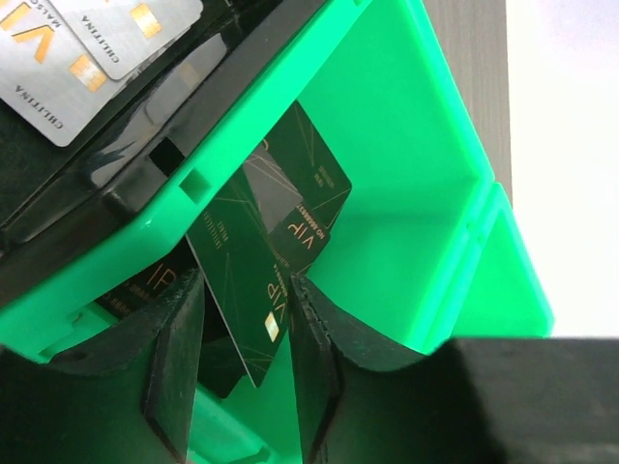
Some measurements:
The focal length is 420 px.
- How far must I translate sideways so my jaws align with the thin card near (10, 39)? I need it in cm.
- Left 7.4 cm.
